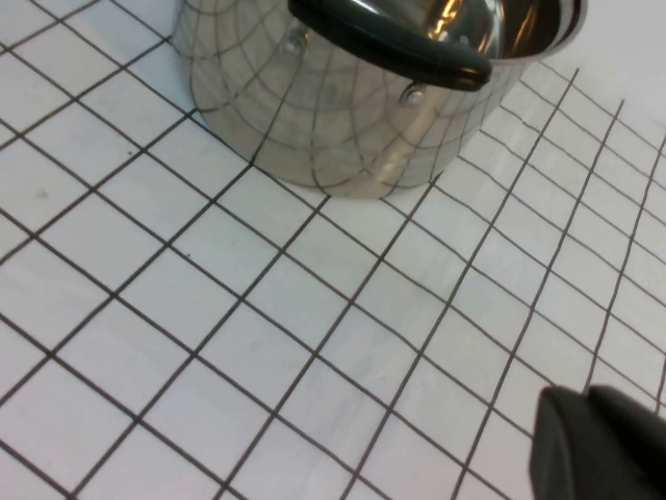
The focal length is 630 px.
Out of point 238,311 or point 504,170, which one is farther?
point 504,170

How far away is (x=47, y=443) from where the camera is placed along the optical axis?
0.27m

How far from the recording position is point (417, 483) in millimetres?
312

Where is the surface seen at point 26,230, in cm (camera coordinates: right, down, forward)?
(-14.7, -1.6, 30.9)

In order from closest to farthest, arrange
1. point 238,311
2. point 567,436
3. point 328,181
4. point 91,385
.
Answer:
point 567,436 → point 91,385 → point 238,311 → point 328,181

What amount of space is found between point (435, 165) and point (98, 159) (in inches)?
7.61

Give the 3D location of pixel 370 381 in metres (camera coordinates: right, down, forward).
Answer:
(0.021, 0.062, 0.332)

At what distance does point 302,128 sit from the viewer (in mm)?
333

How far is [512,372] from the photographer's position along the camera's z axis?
368 millimetres

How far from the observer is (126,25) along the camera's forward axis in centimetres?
39.8

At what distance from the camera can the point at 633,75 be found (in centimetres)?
54.7

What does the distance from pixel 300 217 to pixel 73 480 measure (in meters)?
0.18

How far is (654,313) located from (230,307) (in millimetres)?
297

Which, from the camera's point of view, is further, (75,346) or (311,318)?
(311,318)

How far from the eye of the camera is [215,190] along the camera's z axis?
35.9 centimetres

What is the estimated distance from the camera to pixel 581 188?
48.0cm

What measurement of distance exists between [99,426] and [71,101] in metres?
0.19

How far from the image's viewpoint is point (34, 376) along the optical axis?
0.907 feet

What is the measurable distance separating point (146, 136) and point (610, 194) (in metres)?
0.34

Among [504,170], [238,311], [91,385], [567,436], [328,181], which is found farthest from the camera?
[504,170]

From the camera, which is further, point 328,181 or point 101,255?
point 328,181

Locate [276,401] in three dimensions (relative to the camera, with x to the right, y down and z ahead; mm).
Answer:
(-27, 67, 308)

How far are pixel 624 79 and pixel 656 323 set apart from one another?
0.770ft
